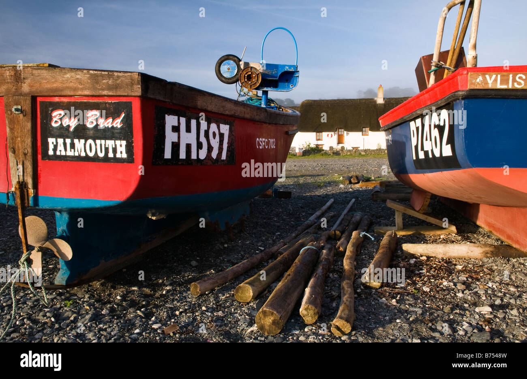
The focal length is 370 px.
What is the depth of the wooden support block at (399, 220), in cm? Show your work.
Edge pixels: (397, 210), (398, 230)
True size ≈ 28.0 cm
Size in pixels = √((398 − 397)² + (230 − 210)²) = 20 px
Depth = focal length × true size ÷ size in pixels = 370 × 28.0 ÷ 20 = 518.0 cm
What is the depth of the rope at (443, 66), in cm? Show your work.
Edge pixels: (427, 71), (455, 69)
True size ≈ 34.4 cm
Size in pixels = √((455 − 427)² + (71 − 69)²) = 28 px
Depth = focal length × true size ÷ size in pixels = 370 × 34.4 ÷ 28 = 454.6 cm
